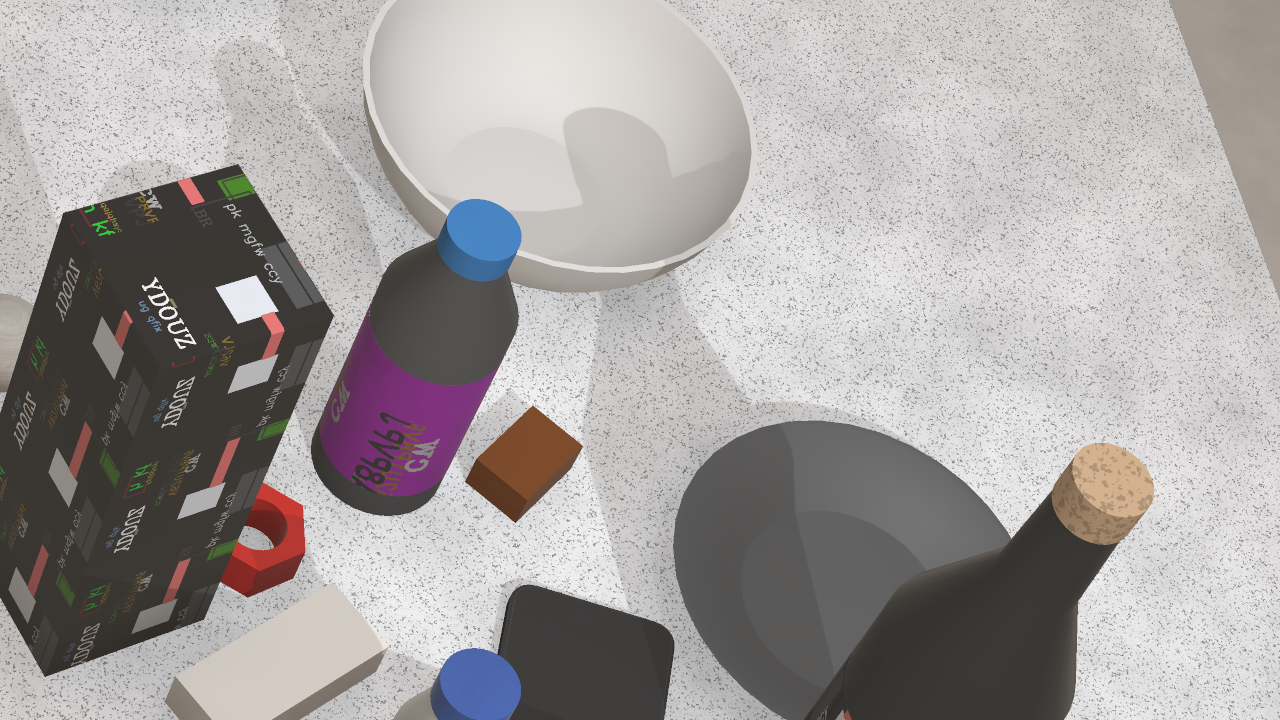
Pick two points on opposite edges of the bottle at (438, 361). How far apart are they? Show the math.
True size ~ 5.6 cm
Endpoints: (360, 326), (489, 385)
Apparent size = sqrt((489 - 360)**2 + (385 - 326)**2) = 142 px
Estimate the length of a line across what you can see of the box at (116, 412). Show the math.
True size ~ 10.0 cm
Endpoints: (11, 379), (271, 461)
Apparent size = sqrt((271 - 11)**2 + (461 - 379)**2) = 273 px
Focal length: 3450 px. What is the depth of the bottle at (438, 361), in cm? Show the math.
Depth = focal length * true size / apparent size = 3450 * 5.6 / 142 = 136.1 cm
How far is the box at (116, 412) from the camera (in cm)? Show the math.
Depth = focal length * true size / apparent size = 3450 * 10.0 / 273 = 126.4 cm
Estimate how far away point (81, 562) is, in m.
1.271
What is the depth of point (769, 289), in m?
1.570
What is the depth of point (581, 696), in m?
1.395
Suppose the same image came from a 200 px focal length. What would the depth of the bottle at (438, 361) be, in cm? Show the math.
Depth = focal length * true size / apparent size = 200 * 5.6 / 142 = 7.9 cm
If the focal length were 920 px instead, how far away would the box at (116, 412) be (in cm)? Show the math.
Depth = focal length * true size / apparent size = 920 * 10.0 / 273 = 33.7 cm
